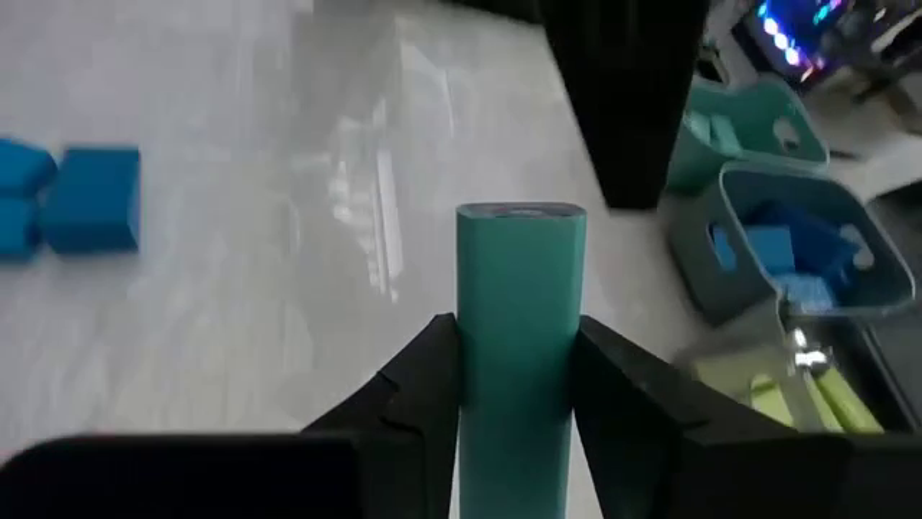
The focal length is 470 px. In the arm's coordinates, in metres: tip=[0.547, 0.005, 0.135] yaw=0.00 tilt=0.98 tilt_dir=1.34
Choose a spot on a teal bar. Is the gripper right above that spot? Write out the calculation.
Teal bar: at (519, 289)
Where the gripper would land: (505, 342)
Error right in the picture ≈ -0.007 m (measured in the arm's xy plane; from this camera angle, the point appears right of the landing spot)
Error up in the picture ≈ 0.000 m
Picture right, in the arm's axes = (cos(yaw), sin(yaw)) = (cos(0.00), sin(0.00)) = (1.000, 0.000)
Picture up, in the arm's axes = (-sin(yaw), cos(yaw)) = (0.000, 1.000)
Move = error right · picture right + error up · picture up = -0.007 · (1.000, 0.000) + 0.000 · (0.000, 1.000) = (-0.007, 0.000) m
Goal = tip + move = (0.547, 0.005) + (-0.007, 0.000) = (0.540, 0.005) m
Distance to move = √((-0.007)² + 0.000²) = 0.007 m
Lined up (within 0.02 m)? 0.007 < 0.02, so yes
